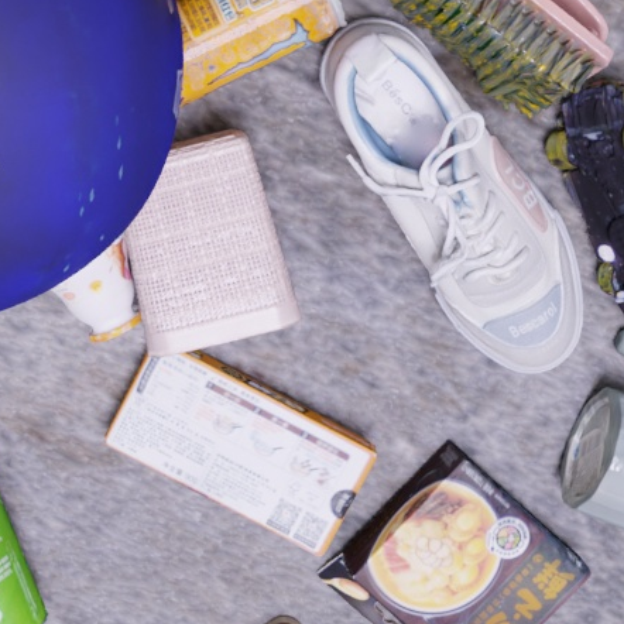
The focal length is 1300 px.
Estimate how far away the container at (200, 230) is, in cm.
75.4
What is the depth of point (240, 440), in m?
0.78
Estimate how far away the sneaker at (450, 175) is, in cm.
74.7
